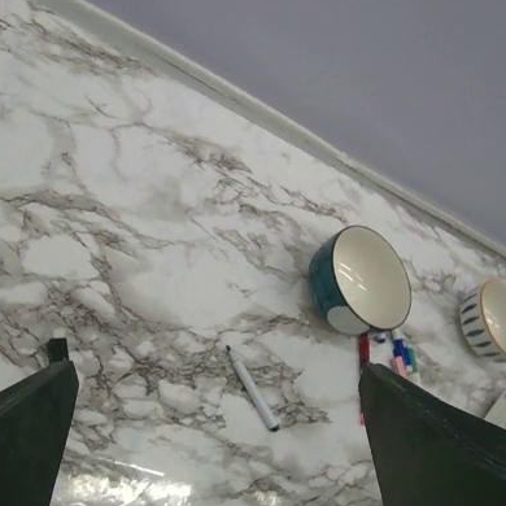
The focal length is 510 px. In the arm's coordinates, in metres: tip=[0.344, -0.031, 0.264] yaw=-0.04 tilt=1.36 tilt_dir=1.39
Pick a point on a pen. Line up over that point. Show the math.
Pen: at (269, 417)
Spot straight below the gripper: (27, 471)
Offset right in the picture ≈ 0.196 m
Offset up in the picture ≈ 0.061 m
Picture right, in the arm's axes = (cos(yaw), sin(yaw)) = (cos(-0.04), sin(-0.04)) = (0.999, -0.040)
Picture up, in the arm's axes = (-sin(yaw), cos(yaw)) = (0.040, 0.999)
Move = offset right × picture right + offset up × picture up = 0.196 × (0.999, -0.040) + 0.061 × (0.040, 0.999) = (0.198, 0.053) m
New position = tip + move = (0.344, -0.031) + (0.198, 0.053) = (0.542, 0.022) m
Distance to move = √(0.198² + 0.053²) = 0.205 m
Already lined up (within 0.02 m)? 0.205 ≥ 0.02, so no
